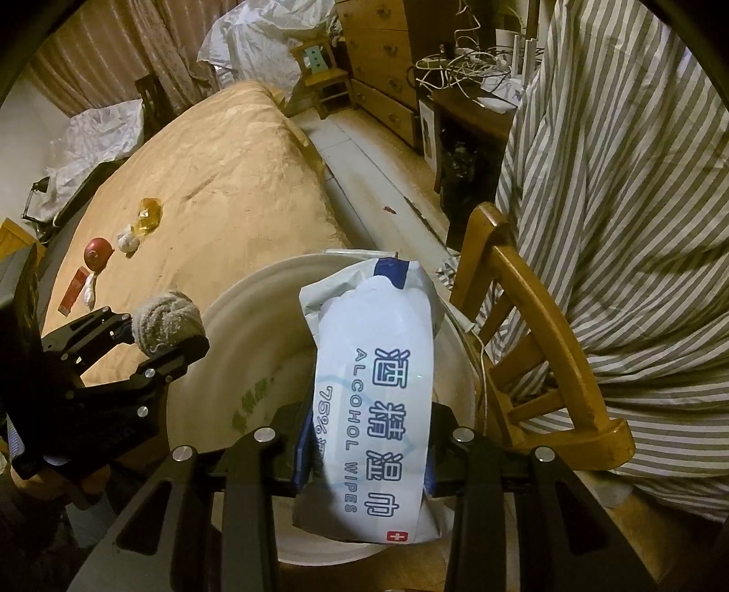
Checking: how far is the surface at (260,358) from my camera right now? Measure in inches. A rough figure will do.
12 in
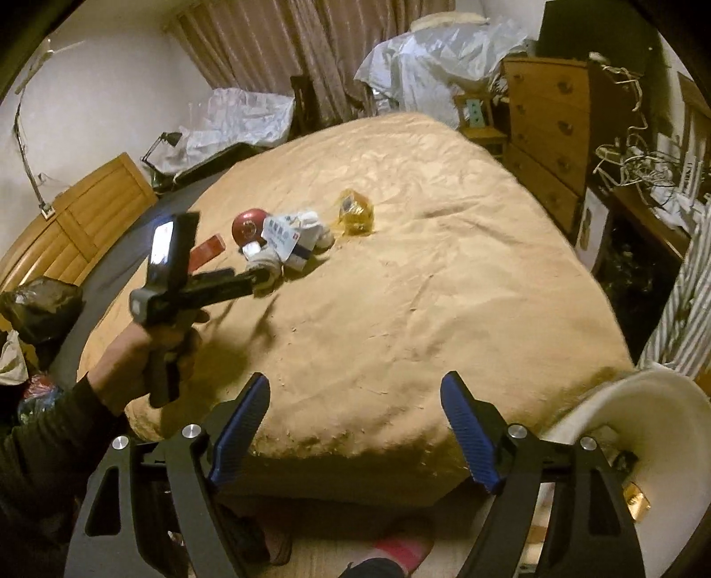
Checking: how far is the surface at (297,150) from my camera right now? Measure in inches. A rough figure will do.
40 in
